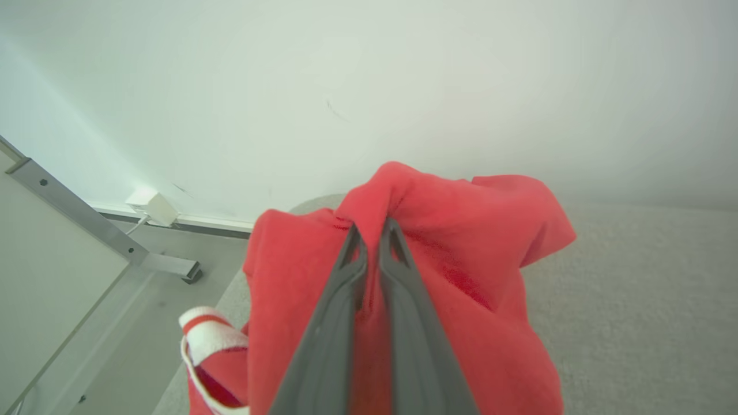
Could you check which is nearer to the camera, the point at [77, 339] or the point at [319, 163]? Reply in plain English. The point at [77, 339] and the point at [319, 163] differ in depth, and the closer of them is the point at [319, 163].
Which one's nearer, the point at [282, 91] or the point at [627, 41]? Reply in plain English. Depth-wise, of the point at [282, 91] and the point at [627, 41], the nearer is the point at [627, 41].
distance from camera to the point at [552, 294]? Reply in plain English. Looking through the camera, the point at [552, 294] is about 7.1 inches away.
